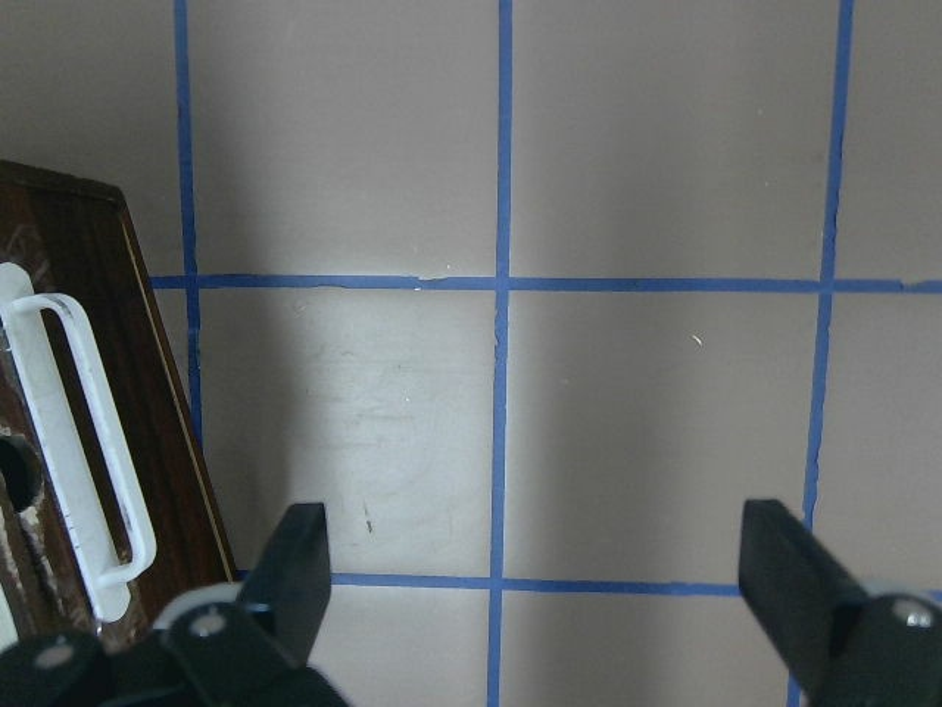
**gripper pushed 14 inches where it points... still short of the handle at column 106, row 578? Answer in JSON.**
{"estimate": false}

**What's the sideways correction so the jaws line up with the handle at column 106, row 578 (inches)? Answer in JSON. Positive means right.**
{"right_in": -9}

**What is the up/down distance the TCP must travel in the tool frame to align with the handle at column 106, row 578 (inches)? Answer in JSON. Count up as positive.**
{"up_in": -5}

